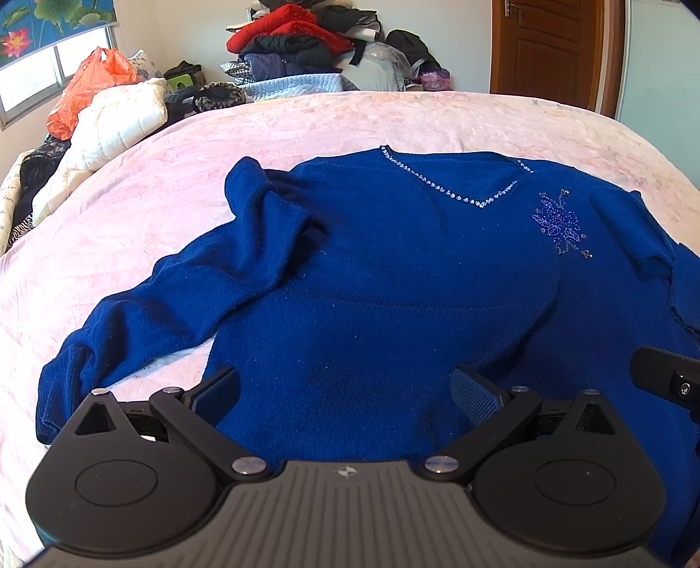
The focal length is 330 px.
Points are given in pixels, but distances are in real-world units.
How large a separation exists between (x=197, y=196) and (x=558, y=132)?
24.84 inches

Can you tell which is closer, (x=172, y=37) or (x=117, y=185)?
(x=117, y=185)

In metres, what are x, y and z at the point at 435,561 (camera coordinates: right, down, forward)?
(0.013, 0.040, 0.035)

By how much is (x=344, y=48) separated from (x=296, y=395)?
204.3 cm

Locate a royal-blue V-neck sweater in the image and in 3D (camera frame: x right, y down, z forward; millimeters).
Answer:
[385, 280], at (29, -8, 245)

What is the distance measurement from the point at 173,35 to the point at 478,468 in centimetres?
329.4

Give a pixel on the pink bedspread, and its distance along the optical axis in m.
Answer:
(350, 122), 0.520 m

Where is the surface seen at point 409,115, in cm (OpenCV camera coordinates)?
(11.6, -32.7, 54.0)

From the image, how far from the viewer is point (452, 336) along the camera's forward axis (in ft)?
0.635

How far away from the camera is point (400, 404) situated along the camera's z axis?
17.0 cm

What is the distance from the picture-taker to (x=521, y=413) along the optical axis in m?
0.077

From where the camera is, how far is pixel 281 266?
252mm

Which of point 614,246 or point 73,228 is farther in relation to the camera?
point 73,228

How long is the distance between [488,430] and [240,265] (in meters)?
0.243

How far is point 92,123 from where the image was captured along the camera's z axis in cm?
58.7

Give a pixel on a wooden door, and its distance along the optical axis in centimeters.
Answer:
(547, 48), 153.1 centimeters

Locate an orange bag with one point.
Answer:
(92,83)

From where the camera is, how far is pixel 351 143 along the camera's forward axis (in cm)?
44.8

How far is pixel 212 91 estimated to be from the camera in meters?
0.736

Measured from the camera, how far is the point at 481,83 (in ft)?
6.342

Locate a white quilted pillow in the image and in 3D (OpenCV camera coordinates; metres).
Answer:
(118, 122), at (-0.583, -0.429, 0.600)

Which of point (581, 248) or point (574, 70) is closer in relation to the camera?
point (581, 248)
